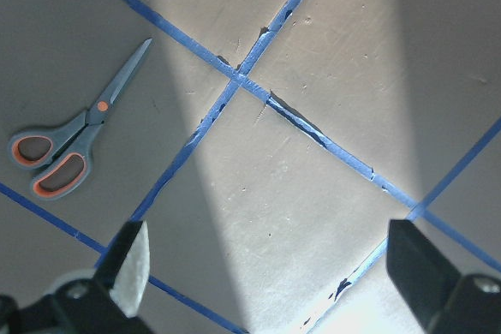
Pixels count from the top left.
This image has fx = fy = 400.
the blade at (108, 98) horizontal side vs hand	left
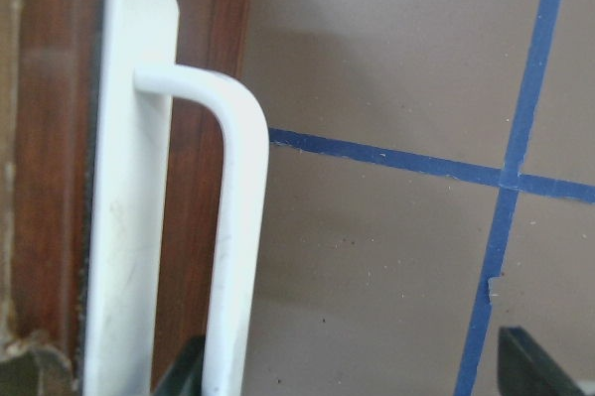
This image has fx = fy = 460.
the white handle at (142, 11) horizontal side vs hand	left
